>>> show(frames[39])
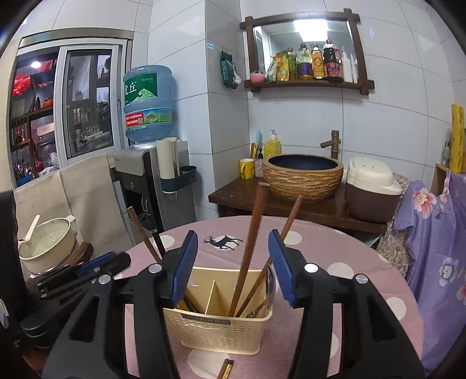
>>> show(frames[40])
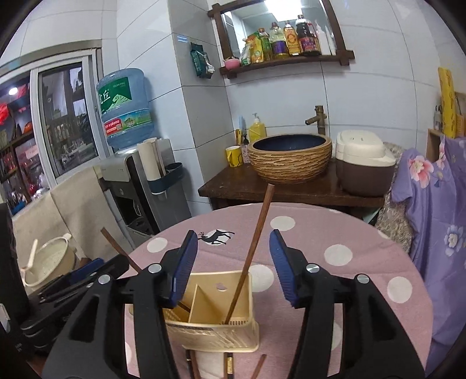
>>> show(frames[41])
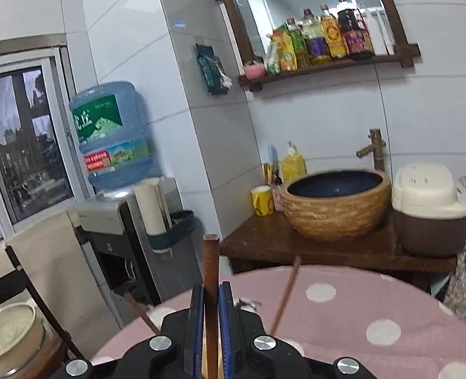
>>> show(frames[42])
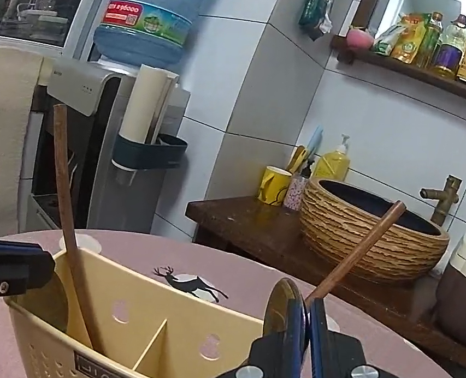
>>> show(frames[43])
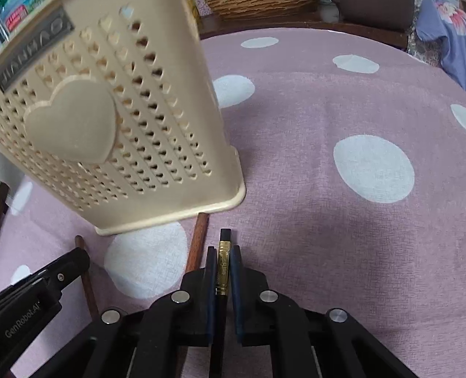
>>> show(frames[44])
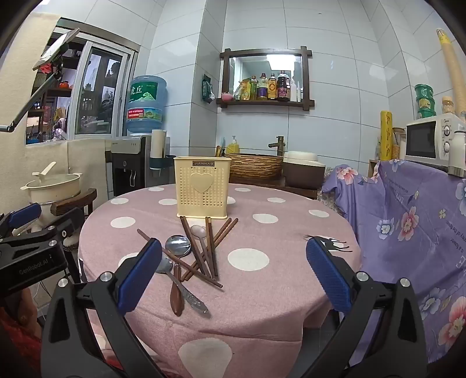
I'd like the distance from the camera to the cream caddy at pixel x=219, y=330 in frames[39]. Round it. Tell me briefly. 16 cm or so.
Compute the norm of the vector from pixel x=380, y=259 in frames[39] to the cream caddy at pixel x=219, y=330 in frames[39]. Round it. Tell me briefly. roughly 45 cm
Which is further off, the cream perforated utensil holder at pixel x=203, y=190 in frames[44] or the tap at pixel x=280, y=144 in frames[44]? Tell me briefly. The tap is the farther one.
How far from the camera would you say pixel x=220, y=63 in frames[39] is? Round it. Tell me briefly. Estimated at 76 cm.
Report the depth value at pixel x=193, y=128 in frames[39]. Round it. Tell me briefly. 85 cm or so.
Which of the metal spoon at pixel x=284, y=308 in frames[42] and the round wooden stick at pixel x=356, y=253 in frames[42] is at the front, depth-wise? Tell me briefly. Looks like the metal spoon.
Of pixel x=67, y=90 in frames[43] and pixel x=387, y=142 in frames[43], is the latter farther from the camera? Yes.
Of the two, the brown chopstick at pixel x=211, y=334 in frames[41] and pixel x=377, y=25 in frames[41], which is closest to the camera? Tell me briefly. The brown chopstick at pixel x=211, y=334 in frames[41].
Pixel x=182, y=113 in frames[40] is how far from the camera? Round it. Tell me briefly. The depth is 75 cm.
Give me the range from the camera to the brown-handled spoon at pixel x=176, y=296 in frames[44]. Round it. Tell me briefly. It's about 18 cm away.
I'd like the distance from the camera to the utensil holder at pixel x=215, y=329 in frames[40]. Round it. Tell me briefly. It's 14 cm away.
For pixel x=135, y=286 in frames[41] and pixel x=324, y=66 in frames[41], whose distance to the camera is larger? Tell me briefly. That's pixel x=135, y=286 in frames[41].
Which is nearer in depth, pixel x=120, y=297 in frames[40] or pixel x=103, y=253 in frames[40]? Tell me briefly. The nearer one is pixel x=120, y=297 in frames[40].
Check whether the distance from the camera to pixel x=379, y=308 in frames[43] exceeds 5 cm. Yes.
